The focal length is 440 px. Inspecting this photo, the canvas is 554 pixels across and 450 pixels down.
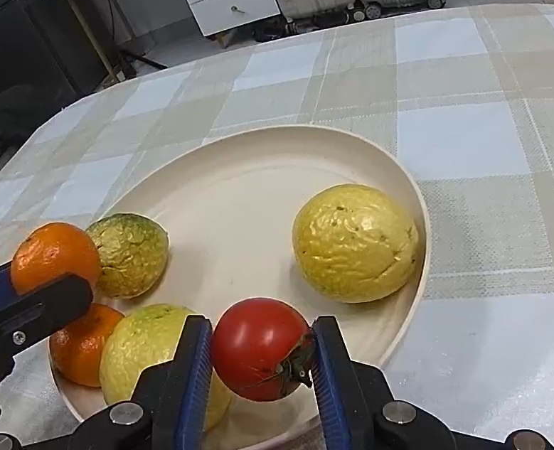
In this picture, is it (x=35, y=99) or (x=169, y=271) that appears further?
(x=35, y=99)

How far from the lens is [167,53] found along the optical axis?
2.118 m

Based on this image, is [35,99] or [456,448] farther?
[35,99]

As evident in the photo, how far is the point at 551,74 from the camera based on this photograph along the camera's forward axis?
0.268m

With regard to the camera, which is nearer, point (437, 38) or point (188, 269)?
point (188, 269)

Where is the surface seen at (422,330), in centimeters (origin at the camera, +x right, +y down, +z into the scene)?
(6.3, 4.5, 17.7)

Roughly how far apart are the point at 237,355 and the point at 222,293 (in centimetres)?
11.0

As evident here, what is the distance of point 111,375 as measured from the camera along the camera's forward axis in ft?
0.488

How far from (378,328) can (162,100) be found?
0.361 metres

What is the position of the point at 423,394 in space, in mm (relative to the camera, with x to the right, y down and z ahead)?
(59, 67, 157)

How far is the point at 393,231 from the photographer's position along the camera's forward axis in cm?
16.7

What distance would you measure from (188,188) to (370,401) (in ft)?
0.744

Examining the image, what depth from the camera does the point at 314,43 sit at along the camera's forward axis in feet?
1.395

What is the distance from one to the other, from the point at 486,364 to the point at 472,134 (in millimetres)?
153

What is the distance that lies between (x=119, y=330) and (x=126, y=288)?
0.221 feet

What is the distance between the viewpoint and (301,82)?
37.0cm

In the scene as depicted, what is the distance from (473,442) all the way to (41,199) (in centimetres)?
42.4

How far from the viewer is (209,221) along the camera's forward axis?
264 mm

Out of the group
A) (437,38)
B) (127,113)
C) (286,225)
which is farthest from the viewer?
(127,113)

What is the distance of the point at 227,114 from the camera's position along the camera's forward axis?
0.371 meters

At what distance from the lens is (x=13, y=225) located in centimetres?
37.7

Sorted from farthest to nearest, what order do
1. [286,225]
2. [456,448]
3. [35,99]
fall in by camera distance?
[35,99] → [286,225] → [456,448]

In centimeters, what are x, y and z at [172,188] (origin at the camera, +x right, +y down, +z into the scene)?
(-7.0, -2.5, 28.6)
